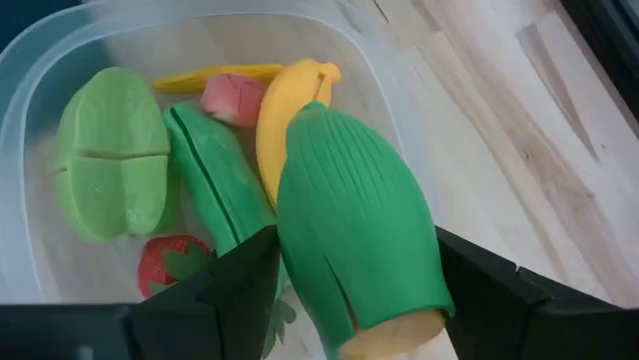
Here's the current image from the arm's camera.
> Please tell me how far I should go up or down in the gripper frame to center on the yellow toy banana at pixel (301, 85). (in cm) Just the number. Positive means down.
-4.4
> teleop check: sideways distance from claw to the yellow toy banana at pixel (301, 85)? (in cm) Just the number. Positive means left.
+2.0
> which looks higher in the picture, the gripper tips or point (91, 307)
the gripper tips
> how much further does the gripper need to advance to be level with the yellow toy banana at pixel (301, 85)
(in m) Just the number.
0.066
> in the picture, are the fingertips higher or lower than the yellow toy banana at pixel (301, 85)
lower
